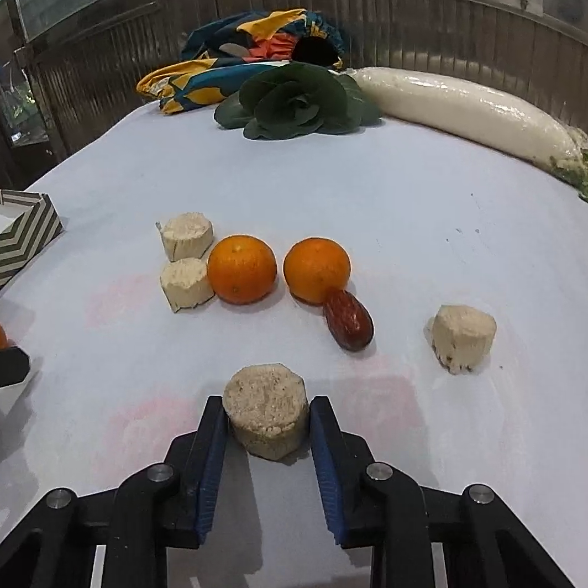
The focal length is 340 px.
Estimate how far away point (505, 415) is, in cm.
11.5
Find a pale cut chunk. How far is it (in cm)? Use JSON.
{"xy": [462, 331], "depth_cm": 11.9}
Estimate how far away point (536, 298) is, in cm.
14.9
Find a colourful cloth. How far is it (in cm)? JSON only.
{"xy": [229, 50], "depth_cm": 45.1}
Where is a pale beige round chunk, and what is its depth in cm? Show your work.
Location: (266, 399)
Opposite edges: (258, 365), (276, 460)
Size in pixels = √((276 - 258)² + (460 - 365)²) = 97 px
Real size ≈ 3.5 cm
Distance = focal length × real size / size in pixels = 340 × 3.5 / 97 = 12.3 cm
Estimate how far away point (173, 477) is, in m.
0.075
